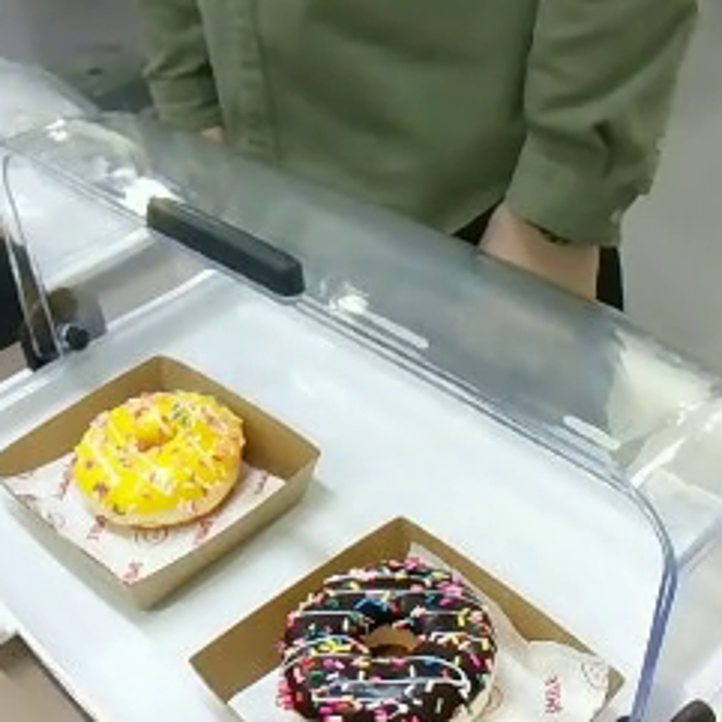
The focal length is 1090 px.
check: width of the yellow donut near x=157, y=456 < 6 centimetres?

nope

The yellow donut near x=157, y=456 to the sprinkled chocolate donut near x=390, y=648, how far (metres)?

~0.181 metres

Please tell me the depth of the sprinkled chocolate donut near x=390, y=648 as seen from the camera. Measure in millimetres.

The camera is 440 millimetres from the sprinkled chocolate donut near x=390, y=648.

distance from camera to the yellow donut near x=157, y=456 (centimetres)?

Roughly 56.8 centimetres from the viewpoint.

